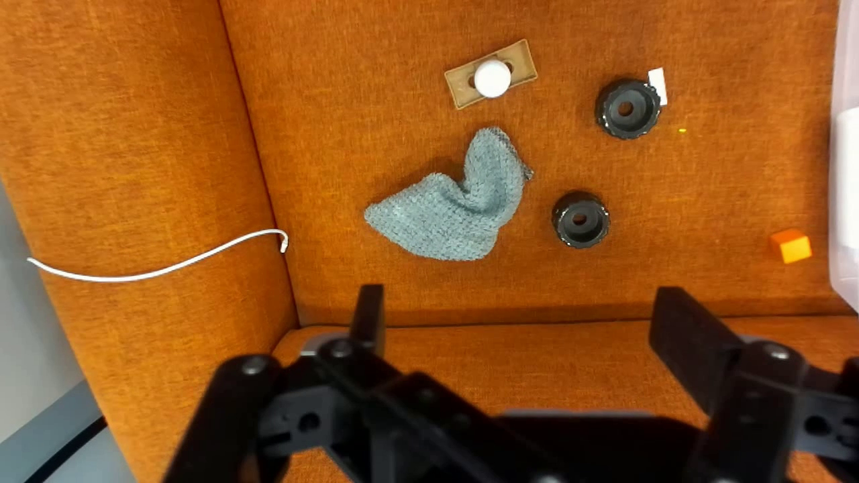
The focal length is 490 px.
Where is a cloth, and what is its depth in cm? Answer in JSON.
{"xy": [463, 225], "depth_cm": 51.8}
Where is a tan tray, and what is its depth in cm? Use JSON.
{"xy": [523, 62], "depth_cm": 51.8}
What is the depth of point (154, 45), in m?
0.46
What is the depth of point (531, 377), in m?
0.54
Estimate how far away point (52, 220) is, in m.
0.47
